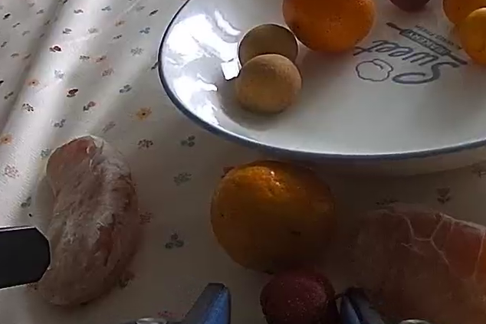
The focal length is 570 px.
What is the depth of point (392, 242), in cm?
17.0
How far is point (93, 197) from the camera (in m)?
0.214
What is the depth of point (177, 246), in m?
0.213
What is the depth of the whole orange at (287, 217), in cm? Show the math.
True size ≈ 4.0 cm
Edge pixels: (210, 217), (336, 217)
Size in pixels = 336 - 210 = 126 px
Depth = focal length × true size / size in pixels = 570 × 4.0 / 126 = 18.1 cm
